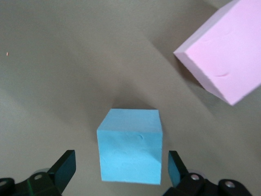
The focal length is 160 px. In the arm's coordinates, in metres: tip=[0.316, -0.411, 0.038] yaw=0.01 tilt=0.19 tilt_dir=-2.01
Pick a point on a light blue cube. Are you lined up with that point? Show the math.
Light blue cube: at (131, 145)
Going straight down, the gripper lands at: (121, 159)
Gap right in the image ≈ 0.012 m
Gap up in the image ≈ 0.030 m
Image right, in the arm's axes = (cos(yaw), sin(yaw)) = (cos(0.01), sin(0.01)) = (1.000, 0.010)
Image up, in the arm's axes = (-sin(yaw), cos(yaw)) = (-0.010, 1.000)
Move = gap right * image right + gap up * image up = 0.012 * (1.000, 0.010) + 0.030 * (-0.010, 1.000) = (0.012, 0.030) m
New position = tip + move = (0.316, -0.411) + (0.012, 0.030) = (0.328, -0.381) m
Length of the move = sqrt(0.012^2 + 0.030^2) = 0.032 m
Lined up (within 0.02 m)? 0.032 >= 0.02, so no
